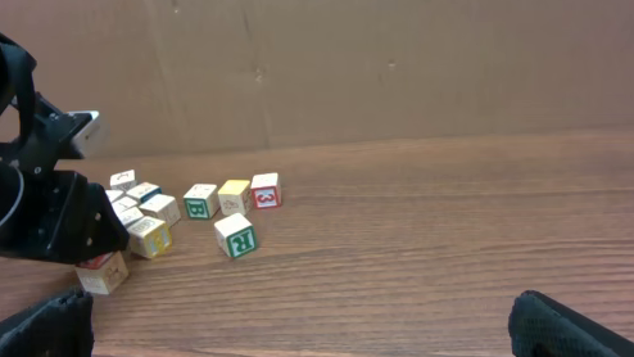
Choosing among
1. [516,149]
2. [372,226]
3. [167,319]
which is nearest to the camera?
[167,319]

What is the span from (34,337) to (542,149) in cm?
58.2

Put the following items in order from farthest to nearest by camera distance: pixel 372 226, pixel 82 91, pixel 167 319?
pixel 82 91 → pixel 372 226 → pixel 167 319

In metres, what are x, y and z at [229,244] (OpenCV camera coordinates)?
(-0.086, 0.064, 0.409)

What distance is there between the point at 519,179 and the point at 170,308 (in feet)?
1.30

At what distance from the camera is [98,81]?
2.092 feet

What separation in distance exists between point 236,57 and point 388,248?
0.36 metres

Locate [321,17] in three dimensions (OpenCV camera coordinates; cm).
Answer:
(0.6, -21.7, 55.1)

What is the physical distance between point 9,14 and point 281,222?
53.8cm

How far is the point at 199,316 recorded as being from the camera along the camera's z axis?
355mm

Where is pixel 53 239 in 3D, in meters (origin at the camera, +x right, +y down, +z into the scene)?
(-0.201, 0.046, 0.316)

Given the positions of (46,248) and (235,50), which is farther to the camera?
(235,50)

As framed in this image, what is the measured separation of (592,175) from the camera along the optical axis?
1.542 feet

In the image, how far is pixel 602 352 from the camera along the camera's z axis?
2.81 inches

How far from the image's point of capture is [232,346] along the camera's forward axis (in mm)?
324

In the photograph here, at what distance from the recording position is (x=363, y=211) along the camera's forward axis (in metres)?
0.46

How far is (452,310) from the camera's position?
1.079 feet

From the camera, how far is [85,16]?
1.936ft

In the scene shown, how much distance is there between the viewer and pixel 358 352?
0.30 m

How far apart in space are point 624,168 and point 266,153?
0.46 m

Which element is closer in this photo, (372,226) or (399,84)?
(372,226)

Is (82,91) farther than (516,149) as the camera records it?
Yes

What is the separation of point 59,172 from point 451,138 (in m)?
0.49
